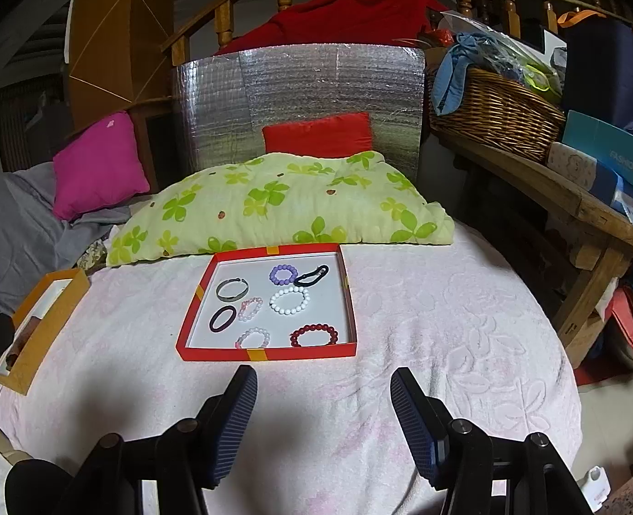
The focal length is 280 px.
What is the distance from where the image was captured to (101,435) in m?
0.26

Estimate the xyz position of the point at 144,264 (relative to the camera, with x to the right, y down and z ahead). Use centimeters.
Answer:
(-44.5, 0.4, 63.5)

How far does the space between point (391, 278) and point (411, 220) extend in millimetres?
165

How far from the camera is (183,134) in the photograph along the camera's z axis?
105.6 cm

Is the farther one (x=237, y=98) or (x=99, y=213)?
(x=237, y=98)

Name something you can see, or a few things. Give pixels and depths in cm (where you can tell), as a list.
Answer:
- green flowered pillow [280, 212]: 62.2 cm
- silver panel [298, 93]: 96.8 cm
- wooden bench [591, 212]
- dark red bead bracelet [314, 334]
- red tray [266, 354]: 36.5 cm

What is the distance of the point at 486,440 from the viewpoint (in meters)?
0.06

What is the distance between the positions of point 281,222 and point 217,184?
0.715ft

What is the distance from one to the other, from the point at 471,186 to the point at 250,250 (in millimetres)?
973

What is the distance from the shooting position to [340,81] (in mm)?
928

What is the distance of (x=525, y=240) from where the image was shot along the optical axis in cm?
78.2

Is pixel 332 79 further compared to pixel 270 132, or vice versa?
pixel 270 132

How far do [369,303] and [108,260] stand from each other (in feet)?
2.24

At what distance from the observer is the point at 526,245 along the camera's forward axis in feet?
2.56

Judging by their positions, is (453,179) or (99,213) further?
(453,179)

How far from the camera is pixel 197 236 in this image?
2.019 ft

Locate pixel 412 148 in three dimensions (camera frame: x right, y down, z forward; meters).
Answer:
(0.377, -0.449, 1.028)

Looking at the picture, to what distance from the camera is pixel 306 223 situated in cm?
61.4
